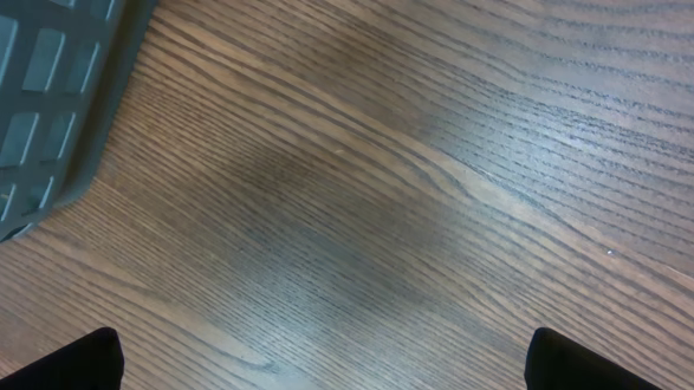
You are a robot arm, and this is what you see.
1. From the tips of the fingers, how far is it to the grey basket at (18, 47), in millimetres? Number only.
150
